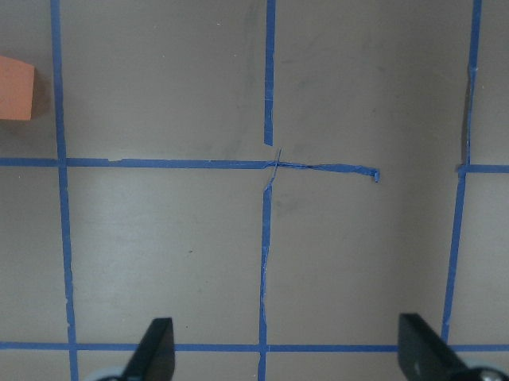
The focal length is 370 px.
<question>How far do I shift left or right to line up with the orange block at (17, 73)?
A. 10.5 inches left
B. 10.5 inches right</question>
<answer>A</answer>
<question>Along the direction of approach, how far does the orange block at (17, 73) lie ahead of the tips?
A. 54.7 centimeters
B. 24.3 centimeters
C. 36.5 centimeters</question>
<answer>B</answer>
